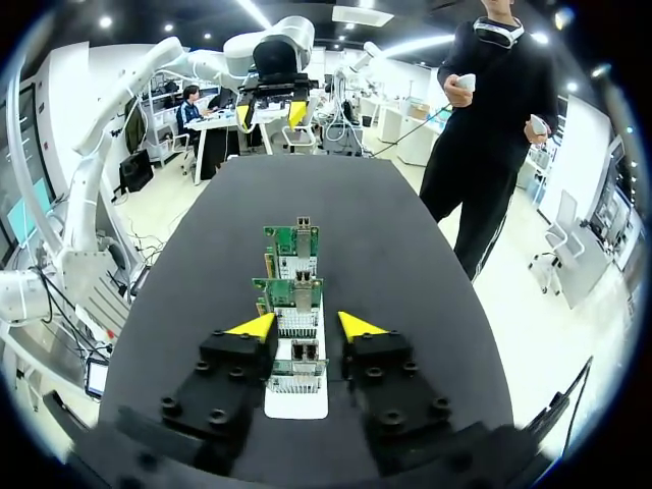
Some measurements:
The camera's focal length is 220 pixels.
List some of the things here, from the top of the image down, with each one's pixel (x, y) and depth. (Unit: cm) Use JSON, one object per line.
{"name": "white desk", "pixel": [368, 107], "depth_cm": 479.5}
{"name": "cardboard box", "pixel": [418, 111], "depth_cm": 248.8}
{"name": "white desk", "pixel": [262, 117], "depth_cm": 188.2}
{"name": "white desk", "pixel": [390, 119], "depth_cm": 336.8}
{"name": "white office chair", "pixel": [303, 137], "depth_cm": 242.0}
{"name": "white office chair", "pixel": [179, 144], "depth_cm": 241.2}
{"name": "white desk", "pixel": [416, 149], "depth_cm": 279.8}
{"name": "green circuit board", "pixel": [287, 239], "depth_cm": 25.3}
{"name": "green circuit board", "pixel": [278, 292], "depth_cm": 20.0}

